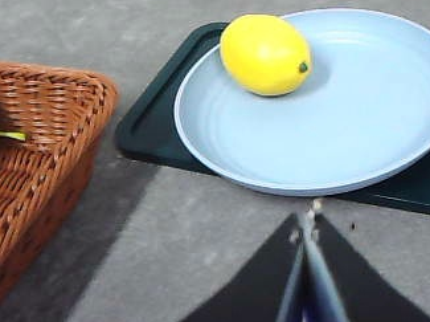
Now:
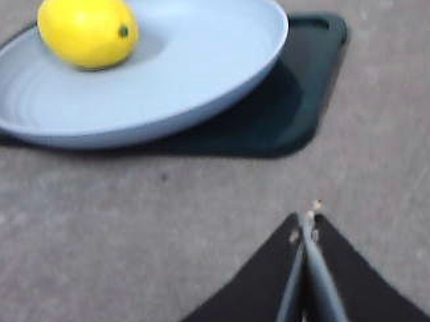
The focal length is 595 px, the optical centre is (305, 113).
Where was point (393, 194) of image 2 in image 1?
out of view
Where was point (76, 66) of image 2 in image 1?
[251, 91]
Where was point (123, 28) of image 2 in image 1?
[303, 64]
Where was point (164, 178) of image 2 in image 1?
[353, 227]
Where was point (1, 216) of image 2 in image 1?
[213, 250]
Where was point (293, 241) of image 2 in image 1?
on the gripper
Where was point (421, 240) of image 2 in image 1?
out of view
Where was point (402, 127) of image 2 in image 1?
out of view
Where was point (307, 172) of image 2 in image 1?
out of view
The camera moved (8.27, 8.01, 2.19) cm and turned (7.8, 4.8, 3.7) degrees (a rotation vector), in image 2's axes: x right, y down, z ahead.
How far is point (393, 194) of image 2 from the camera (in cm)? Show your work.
In image 1: out of view, so can't triangulate
Depth ≈ 29.5 cm
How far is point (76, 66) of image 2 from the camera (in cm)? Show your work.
In image 1: (251, 91)
Lens distortion: small
Without the rotation = (251, 91) rotated by (-7.8, -4.8, -3.7) degrees = (201, 178)
Shift in x = 201 − 76 = 125 px
Pixels from centre = 201 − 305 = -104 px
Depth = (focal length × move right − pixels from centre × move ahead) ÷ shift = (595 × 8.27 − (-104) × 2.19) ÷ 125 = (4920.65 − (-227.76)) ÷ 125 = 5148.41 ÷ 125 = 41.2 cm
